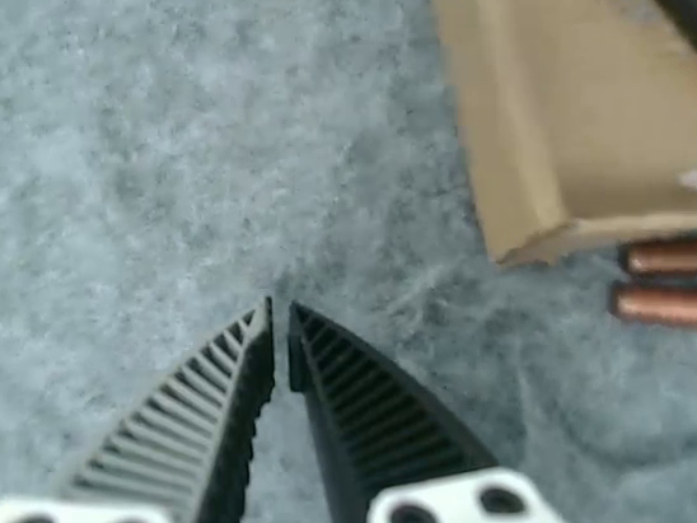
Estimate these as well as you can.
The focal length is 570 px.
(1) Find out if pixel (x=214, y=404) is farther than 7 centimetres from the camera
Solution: Yes
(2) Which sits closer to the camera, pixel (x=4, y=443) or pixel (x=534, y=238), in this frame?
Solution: Pixel (x=534, y=238)
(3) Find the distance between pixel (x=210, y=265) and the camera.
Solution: 15.7 centimetres
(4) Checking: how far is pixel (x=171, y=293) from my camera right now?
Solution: 15.6 centimetres
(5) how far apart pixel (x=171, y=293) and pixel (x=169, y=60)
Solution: 6.9 centimetres
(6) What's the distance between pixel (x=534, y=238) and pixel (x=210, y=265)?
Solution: 8.5 centimetres
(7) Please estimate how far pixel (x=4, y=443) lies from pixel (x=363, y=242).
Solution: 10.8 centimetres
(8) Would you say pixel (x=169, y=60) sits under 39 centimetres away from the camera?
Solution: Yes
